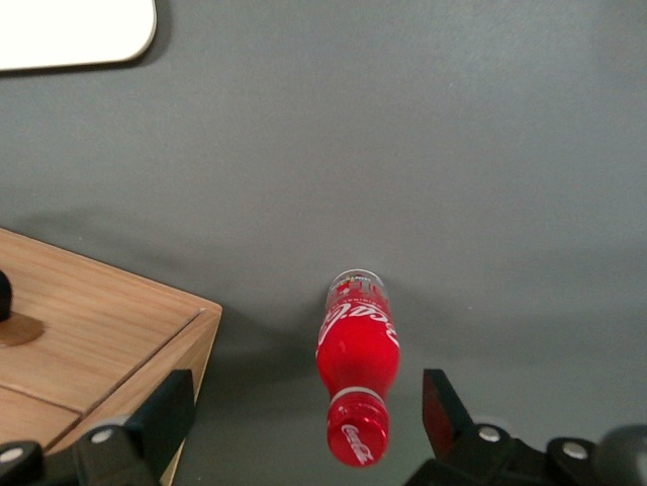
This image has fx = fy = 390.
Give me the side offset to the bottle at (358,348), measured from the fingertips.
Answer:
2.6 centimetres right
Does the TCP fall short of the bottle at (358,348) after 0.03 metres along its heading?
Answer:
yep
